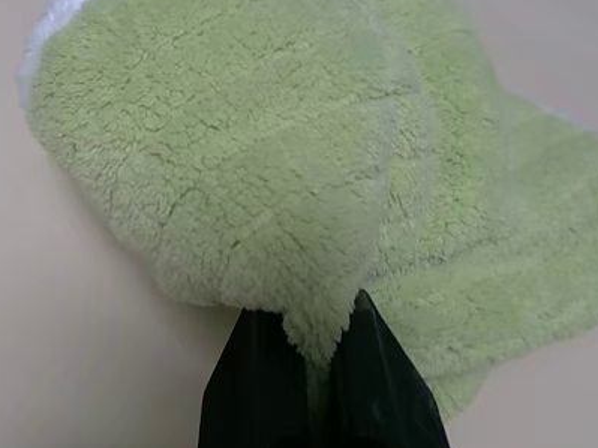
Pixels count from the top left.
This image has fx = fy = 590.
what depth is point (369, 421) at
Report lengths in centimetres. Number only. 7.8
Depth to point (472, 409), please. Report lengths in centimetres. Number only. 17.1
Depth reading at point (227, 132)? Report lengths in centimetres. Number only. 11.3
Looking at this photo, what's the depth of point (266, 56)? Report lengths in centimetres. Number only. 12.2
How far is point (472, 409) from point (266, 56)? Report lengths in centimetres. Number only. 11.4
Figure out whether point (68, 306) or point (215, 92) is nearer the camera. point (215, 92)
